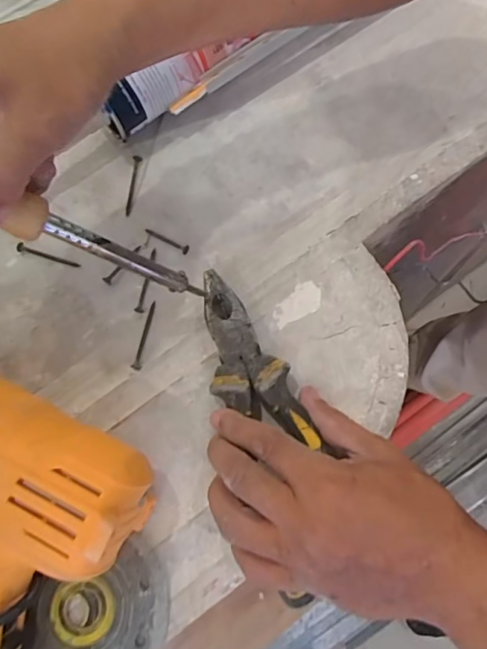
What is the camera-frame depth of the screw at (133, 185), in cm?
35.8
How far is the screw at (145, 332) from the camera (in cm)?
32.6
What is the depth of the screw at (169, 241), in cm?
34.4
